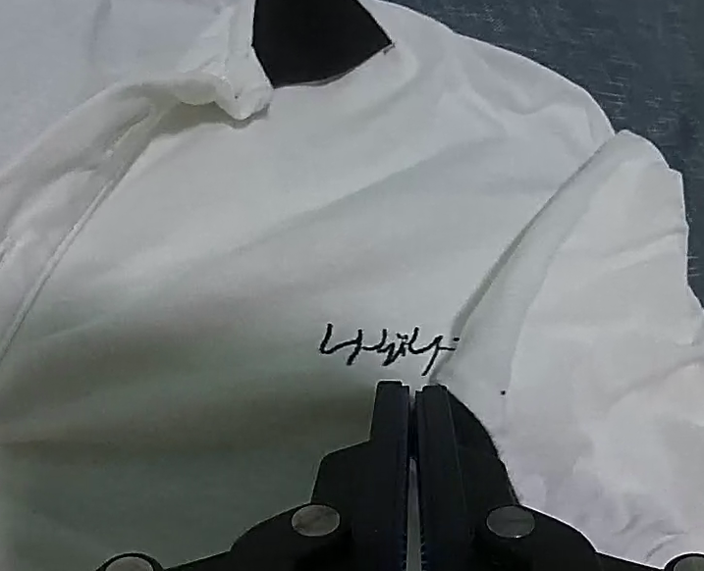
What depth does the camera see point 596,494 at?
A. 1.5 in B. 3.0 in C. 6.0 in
C
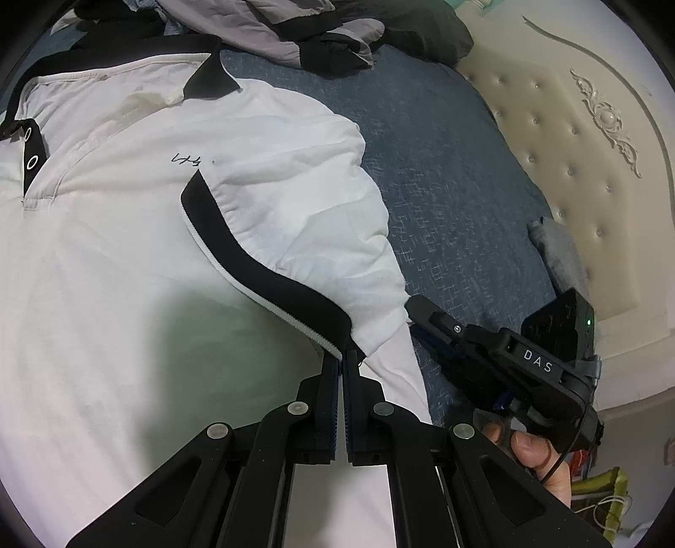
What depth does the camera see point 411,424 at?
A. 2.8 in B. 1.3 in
A
